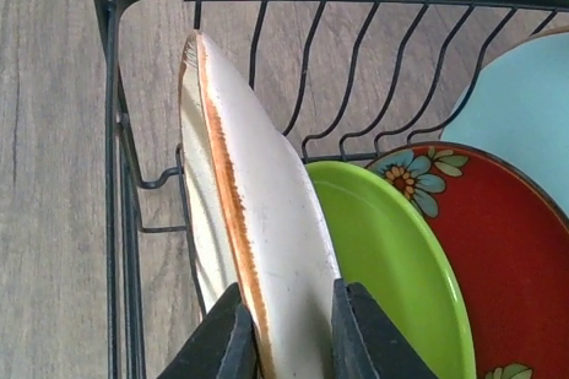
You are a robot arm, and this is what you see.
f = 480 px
Q: Determine whether the mint green plate at 389,250 lies to the right or left of the gripper in image coordinates.
A: right
Q: Quick one: is the gripper right or left of the red-rimmed plate at 527,277 in the frame?
A: left
Q: Is the red-rimmed plate at 527,277 sitting left or right of the beige plate at 282,286 in the photo?
A: right
Q: Would a robot that picked up the beige plate at 282,286 and carried it to the mint green plate at 389,250 need to move it farther from the camera or closer to the camera?
A: farther
